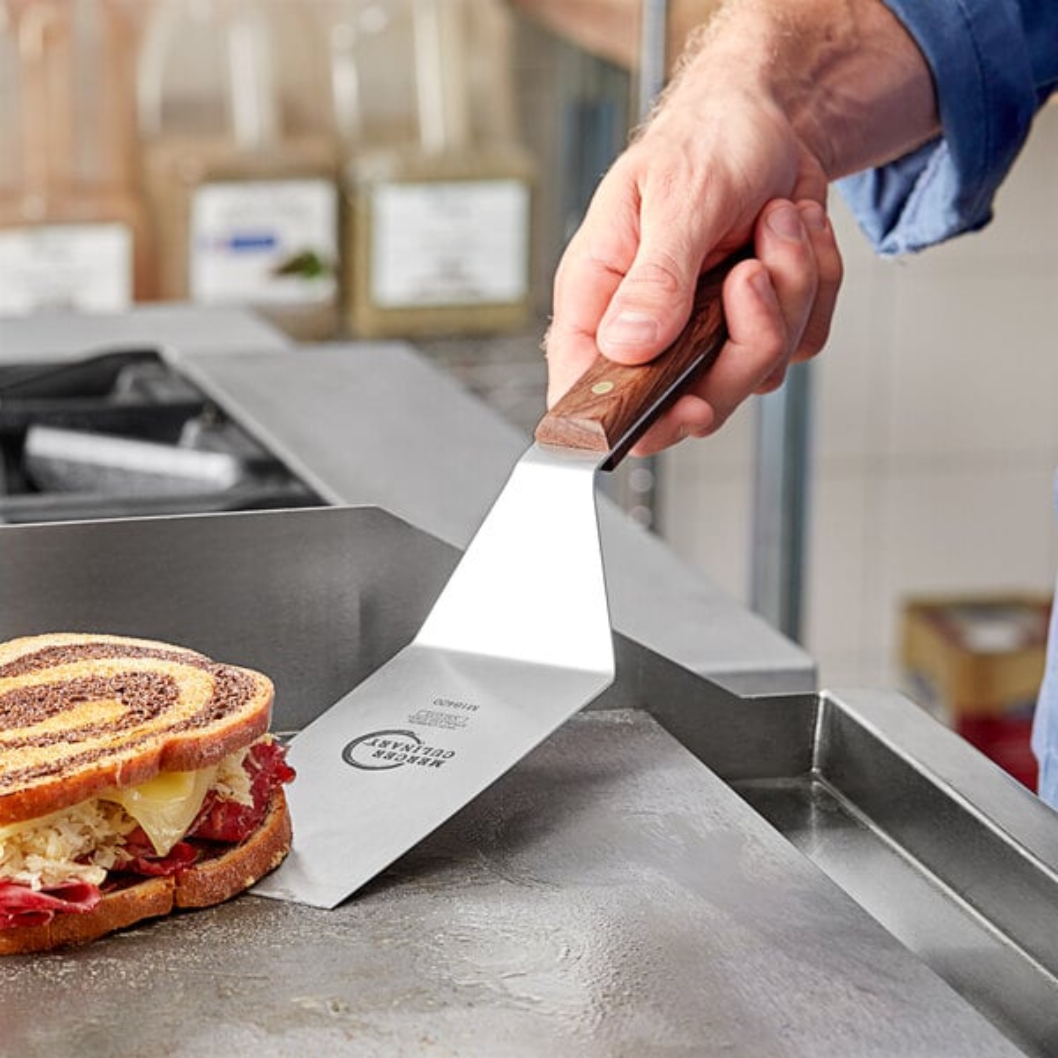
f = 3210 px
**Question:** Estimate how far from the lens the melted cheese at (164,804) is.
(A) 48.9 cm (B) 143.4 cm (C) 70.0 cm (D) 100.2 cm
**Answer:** D

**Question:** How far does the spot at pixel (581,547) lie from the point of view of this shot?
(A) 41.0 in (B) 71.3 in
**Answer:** A

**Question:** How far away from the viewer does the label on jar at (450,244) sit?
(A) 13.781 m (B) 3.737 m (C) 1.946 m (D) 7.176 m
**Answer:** C

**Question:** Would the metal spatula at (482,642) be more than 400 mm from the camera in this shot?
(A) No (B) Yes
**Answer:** B

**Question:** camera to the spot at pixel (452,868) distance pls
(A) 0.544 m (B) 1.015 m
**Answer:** B

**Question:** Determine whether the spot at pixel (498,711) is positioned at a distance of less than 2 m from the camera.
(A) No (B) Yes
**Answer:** B

